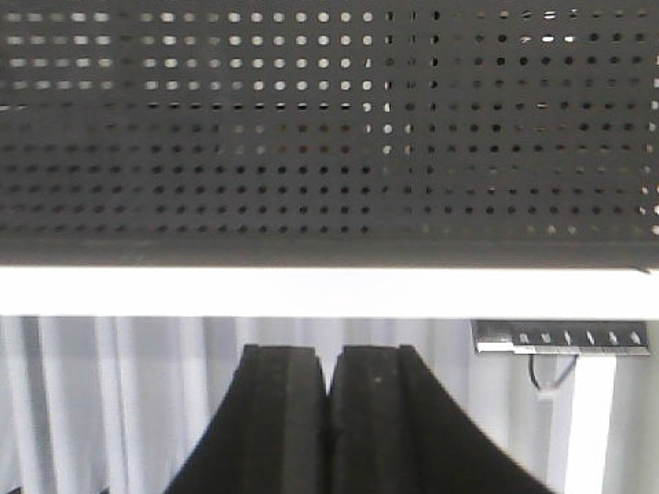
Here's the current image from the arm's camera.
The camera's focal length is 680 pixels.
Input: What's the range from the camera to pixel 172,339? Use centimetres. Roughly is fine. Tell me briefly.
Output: Pixel 172,339 sits 134 cm from the camera.
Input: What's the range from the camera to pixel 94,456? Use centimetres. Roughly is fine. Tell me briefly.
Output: Pixel 94,456 sits 145 cm from the camera.
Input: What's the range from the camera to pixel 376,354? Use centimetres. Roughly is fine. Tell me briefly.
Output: Pixel 376,354 sits 11 cm from the camera.
